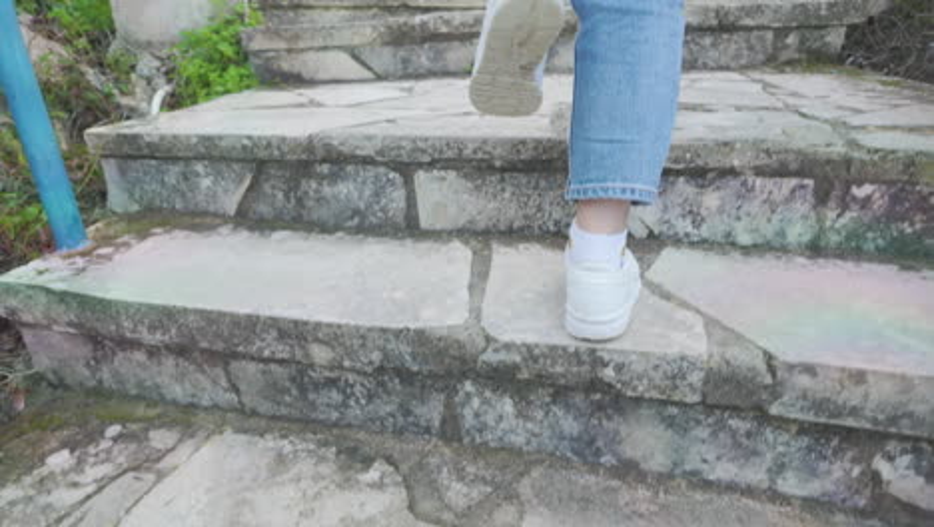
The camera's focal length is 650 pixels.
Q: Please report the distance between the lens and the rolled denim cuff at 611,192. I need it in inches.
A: About 36.6 inches.
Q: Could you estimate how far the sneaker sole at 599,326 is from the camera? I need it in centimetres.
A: About 96.1 centimetres.
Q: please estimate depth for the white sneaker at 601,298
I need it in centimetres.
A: About 95.7 centimetres.
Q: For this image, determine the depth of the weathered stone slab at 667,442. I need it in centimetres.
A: About 101.9 centimetres.
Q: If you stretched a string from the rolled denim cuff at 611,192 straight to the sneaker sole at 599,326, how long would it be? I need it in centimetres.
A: About 19.6 centimetres.
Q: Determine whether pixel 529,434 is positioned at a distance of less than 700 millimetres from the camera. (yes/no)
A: No.
